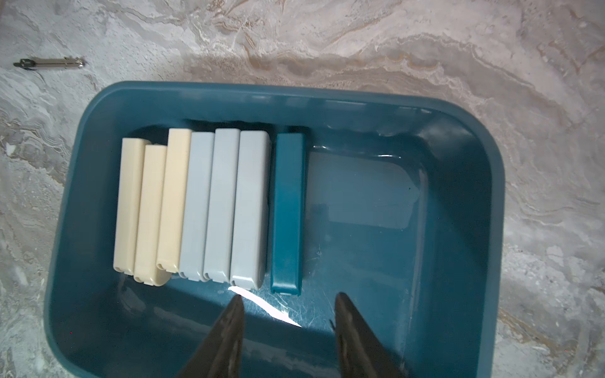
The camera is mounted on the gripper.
(1) Let me know the depth of pixel column 428, row 208. Report lengths in m. Use a full sentence.
Solution: Along the camera's viewing axis, pixel column 428, row 208 is 0.195 meters out.
(2) Using depth, how far is pixel column 105, row 167 from pixel column 453, row 32 in m? Use a full sentence.
Solution: Going straight from pixel column 105, row 167 to pixel column 453, row 32 covers 0.364 meters.
(3) Work out how far pixel column 453, row 32 is from the camera's viewpoint. Report lengths in m. Use a full sentence.
Solution: Looking through the camera, pixel column 453, row 32 is about 0.205 meters away.
(4) Based on this photo, what's the distance between pixel column 130, row 320 and pixel column 290, row 189 in m? Use a full sentence.
Solution: The actual distance between pixel column 130, row 320 and pixel column 290, row 189 is close to 0.222 meters.
(5) Which is nearer to us in this shot, pixel column 77, row 249 or pixel column 130, row 320? Use a full sentence.
Solution: Between pixel column 77, row 249 and pixel column 130, row 320, the one more in the foreground is pixel column 77, row 249.
(6) Based on this photo, what's the distance between pixel column 538, row 105 and pixel column 77, row 249 in m? Use a full sentence.
Solution: The distance separating pixel column 538, row 105 and pixel column 77, row 249 is roughly 0.437 meters.
(7) is pixel column 538, row 105 closer than 0.3 meters to the camera
Solution: Yes
